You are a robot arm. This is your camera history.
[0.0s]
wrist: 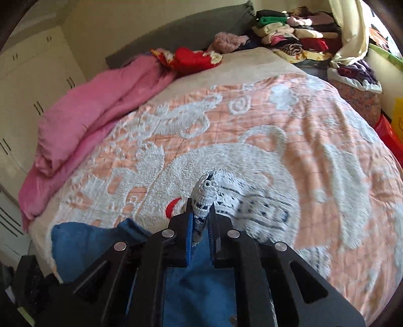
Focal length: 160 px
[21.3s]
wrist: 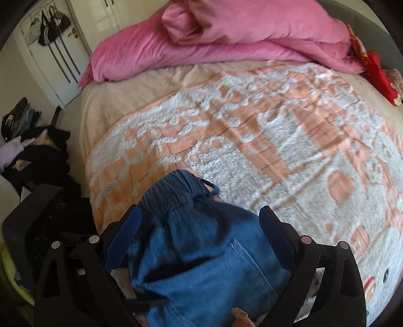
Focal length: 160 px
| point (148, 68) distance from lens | 0.372 m |
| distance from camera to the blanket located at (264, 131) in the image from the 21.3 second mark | 0.211 m |
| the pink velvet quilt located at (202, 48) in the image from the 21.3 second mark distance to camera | 0.322 m |
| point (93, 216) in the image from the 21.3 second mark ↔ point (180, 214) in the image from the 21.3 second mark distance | 0.185 m |
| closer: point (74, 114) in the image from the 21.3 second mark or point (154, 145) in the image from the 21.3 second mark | Point (154, 145) in the image from the 21.3 second mark |
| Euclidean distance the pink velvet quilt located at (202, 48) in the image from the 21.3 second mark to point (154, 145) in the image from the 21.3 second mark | 0.307 m |
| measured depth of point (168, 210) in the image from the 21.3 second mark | 0.116 m |
